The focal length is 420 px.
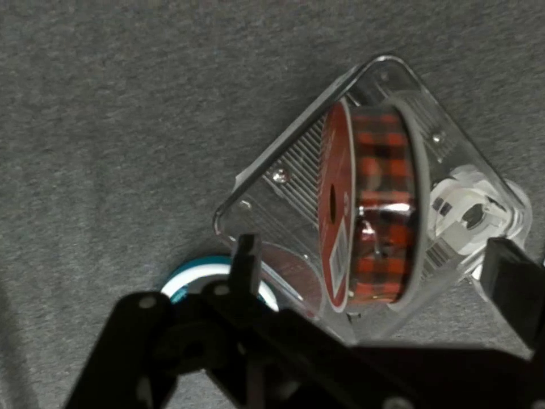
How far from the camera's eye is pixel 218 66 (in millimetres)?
227

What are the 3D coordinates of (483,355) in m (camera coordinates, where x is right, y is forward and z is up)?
(0.047, 0.090, -0.034)

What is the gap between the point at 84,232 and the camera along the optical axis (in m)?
0.26

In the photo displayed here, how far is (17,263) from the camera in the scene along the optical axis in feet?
0.86

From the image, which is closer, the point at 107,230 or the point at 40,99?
the point at 40,99

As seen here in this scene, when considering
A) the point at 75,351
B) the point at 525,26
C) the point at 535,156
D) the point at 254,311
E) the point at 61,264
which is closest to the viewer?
the point at 254,311

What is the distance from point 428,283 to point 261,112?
0.417 feet

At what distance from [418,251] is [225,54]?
14.6 centimetres

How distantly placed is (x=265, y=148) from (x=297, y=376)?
0.570 ft

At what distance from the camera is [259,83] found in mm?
230

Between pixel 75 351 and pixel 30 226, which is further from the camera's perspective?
pixel 75 351

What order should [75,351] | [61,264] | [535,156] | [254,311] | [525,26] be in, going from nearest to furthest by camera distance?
[254,311] → [525,26] → [535,156] → [61,264] → [75,351]

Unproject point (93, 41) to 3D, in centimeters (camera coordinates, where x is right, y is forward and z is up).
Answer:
(-9.2, 22.2, 8.4)

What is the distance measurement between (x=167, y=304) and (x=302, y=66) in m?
0.16

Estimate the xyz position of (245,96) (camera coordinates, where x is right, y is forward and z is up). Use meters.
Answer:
(-0.015, 0.232, 0.060)

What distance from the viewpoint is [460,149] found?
0.23m

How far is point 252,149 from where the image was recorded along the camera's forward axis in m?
0.24

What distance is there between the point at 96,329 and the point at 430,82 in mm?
258

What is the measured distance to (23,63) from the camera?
22.5cm

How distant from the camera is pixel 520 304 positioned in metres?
0.13

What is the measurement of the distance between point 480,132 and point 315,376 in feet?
0.69

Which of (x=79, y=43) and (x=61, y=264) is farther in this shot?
(x=61, y=264)

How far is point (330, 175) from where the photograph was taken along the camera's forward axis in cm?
19.7
